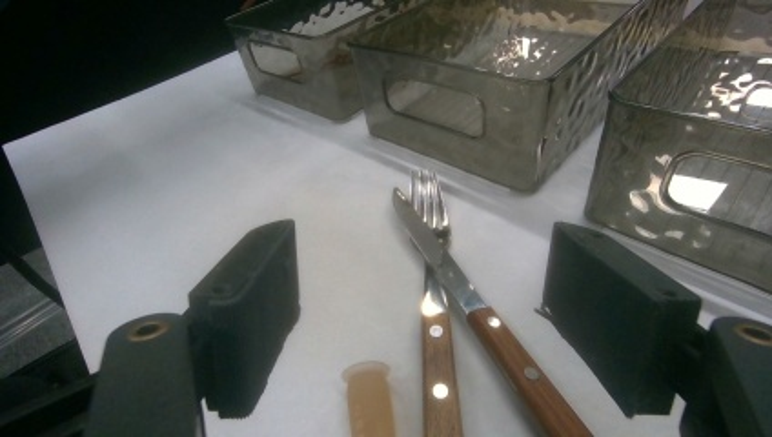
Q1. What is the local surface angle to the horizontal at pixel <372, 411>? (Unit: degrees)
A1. 9

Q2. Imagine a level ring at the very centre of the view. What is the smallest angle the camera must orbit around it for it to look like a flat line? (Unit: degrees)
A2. 43

